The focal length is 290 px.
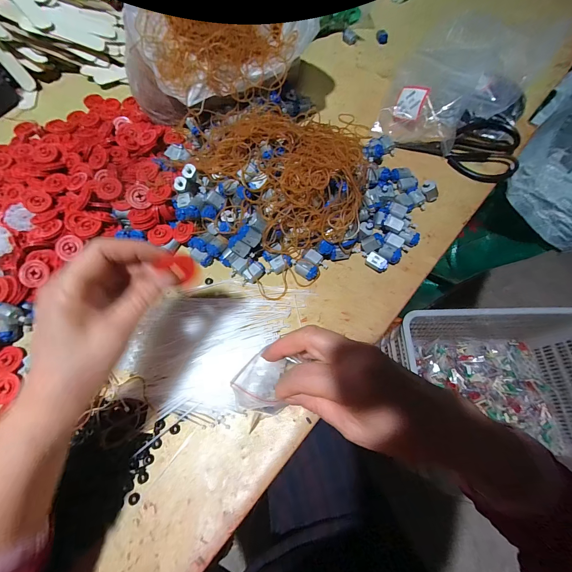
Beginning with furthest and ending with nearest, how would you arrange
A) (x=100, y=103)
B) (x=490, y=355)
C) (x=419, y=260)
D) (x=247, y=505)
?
(x=490, y=355), (x=100, y=103), (x=419, y=260), (x=247, y=505)

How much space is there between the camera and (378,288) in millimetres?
374

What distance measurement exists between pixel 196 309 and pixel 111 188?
0.201 m

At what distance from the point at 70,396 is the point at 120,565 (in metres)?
0.196

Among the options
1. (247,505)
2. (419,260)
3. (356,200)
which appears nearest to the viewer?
(247,505)

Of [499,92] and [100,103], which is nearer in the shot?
[499,92]

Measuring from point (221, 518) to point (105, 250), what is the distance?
0.869ft

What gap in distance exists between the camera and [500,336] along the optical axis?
3.318 feet

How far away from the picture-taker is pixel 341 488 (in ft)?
1.420

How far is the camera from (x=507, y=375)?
971mm

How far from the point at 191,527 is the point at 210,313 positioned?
8.26 inches

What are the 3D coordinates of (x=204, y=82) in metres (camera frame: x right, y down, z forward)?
(-0.115, -0.285, 0.402)

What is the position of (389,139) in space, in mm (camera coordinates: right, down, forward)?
(162, -230, 453)

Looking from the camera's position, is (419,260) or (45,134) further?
(45,134)

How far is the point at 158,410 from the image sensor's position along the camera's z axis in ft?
1.024

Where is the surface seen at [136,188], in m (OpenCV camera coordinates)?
(-0.202, -0.132, 0.388)

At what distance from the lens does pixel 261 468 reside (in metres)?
0.297

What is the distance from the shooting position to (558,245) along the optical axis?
0.446 meters

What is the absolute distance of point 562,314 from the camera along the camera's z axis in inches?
35.32

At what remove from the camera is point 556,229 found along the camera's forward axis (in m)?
0.434

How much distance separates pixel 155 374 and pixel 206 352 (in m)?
0.060

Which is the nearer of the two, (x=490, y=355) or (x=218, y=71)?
(x=218, y=71)

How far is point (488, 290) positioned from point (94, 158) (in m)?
1.457
